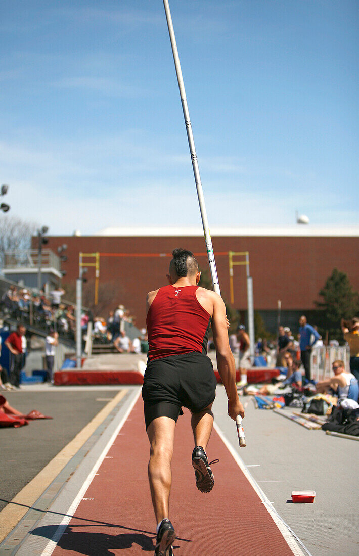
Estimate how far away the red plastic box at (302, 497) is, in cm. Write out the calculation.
Opposite edges: (291, 496), (315, 495)
Physical size ≈ 19.8 cm
Apparent size = √((315 − 291)² + (496 − 495)²) = 24 px
Focal length ≈ 590 px
Depth = focal length × physical size ÷ apparent size = 590 × 19.8 ÷ 24 = 486.8 cm
